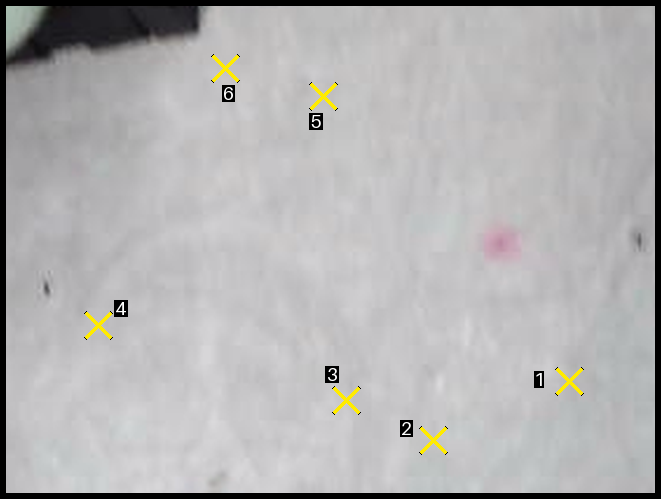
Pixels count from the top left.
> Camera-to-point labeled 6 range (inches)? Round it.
It's 14 inches away.
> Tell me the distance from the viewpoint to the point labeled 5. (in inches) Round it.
It's about 14 inches away.
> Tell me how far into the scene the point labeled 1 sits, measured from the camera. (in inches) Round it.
Roughly 12 inches from the viewpoint.
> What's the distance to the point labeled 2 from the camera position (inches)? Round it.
Estimated at 12 inches.
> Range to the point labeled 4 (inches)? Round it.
14 inches.
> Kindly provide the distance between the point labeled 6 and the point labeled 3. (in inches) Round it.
approx 5 inches
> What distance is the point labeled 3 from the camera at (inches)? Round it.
That's 13 inches.
